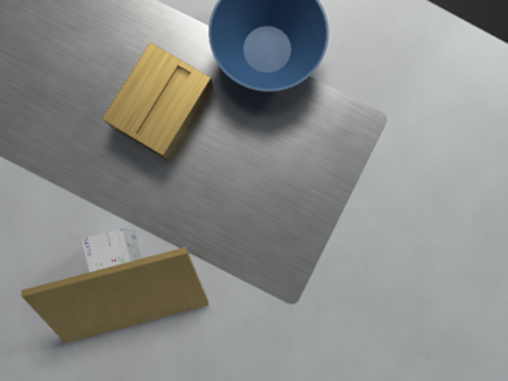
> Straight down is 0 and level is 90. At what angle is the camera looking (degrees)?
5
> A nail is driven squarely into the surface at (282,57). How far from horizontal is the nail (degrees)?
89
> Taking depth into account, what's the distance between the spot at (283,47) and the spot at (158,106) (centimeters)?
15
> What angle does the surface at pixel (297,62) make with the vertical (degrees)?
31
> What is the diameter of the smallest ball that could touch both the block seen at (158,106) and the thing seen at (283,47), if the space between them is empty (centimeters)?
2
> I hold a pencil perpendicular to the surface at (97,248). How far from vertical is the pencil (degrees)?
0
